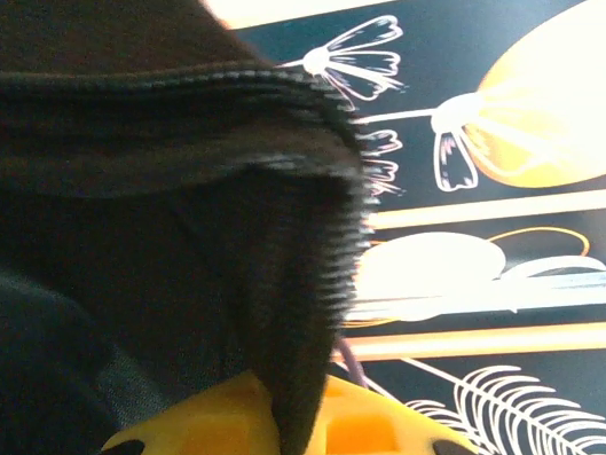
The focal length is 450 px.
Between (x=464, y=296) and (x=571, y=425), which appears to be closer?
(x=571, y=425)

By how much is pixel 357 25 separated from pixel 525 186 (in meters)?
0.326

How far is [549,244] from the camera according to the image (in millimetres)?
714

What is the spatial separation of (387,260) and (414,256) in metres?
0.043

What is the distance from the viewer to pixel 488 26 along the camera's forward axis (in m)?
0.390

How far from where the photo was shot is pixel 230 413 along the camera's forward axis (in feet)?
0.236

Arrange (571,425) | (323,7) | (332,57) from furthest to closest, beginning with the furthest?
1. (571,425)
2. (332,57)
3. (323,7)

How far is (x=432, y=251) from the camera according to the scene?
28.66 inches

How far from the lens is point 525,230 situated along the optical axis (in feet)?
2.218

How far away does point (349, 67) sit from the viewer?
16.62 inches

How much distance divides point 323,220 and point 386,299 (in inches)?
32.72

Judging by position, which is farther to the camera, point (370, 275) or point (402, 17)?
point (370, 275)

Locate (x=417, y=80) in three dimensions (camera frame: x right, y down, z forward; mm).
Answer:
(109, -140, 438)

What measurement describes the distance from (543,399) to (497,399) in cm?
6.8

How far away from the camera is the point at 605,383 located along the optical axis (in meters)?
0.743

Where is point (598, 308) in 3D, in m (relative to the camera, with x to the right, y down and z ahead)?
(0.506, 0.140, 0.803)

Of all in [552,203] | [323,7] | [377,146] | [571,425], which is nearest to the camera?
[323,7]

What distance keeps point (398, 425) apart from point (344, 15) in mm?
370

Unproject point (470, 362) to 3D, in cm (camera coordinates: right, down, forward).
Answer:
(28.5, 23.1, 79.1)

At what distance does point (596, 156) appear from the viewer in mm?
537

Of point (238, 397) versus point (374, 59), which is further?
point (374, 59)

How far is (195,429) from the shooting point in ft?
0.230

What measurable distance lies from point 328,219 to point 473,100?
44.5 cm
